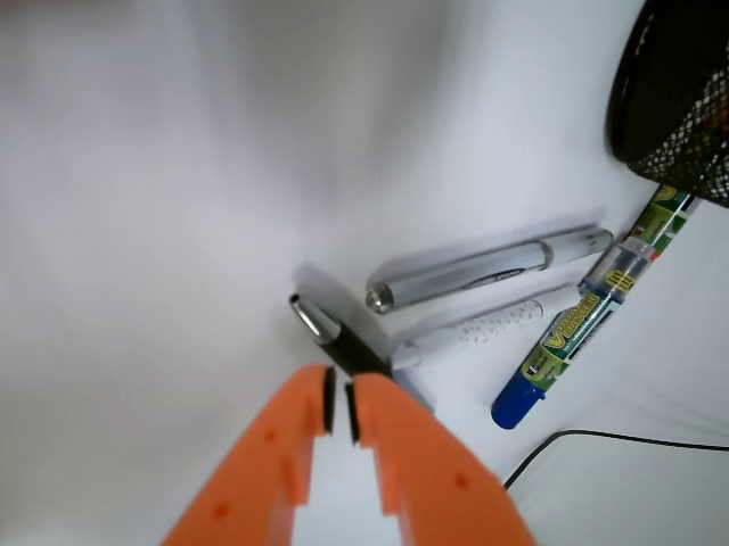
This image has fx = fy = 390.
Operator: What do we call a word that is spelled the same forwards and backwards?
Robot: A word that reads the same in both directions is called a palindrome.
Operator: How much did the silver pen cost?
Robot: The photo can't show what the silver pen cost.
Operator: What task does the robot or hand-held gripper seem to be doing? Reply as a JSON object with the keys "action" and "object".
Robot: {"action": "picking up", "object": "pen"}
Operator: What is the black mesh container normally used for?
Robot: Holding pens and other stationery
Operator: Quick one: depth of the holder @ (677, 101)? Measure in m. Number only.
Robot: 0.119
